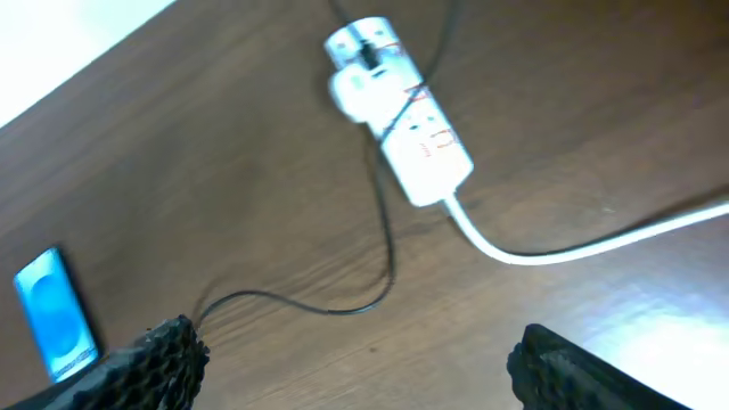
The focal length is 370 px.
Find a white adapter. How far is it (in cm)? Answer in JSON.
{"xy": [426, 154], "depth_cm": 35.9}
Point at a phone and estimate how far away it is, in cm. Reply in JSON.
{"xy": [57, 319], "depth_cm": 45.1}
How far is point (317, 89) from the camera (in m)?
0.425
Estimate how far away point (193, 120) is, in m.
0.457
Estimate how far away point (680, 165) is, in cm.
33.6
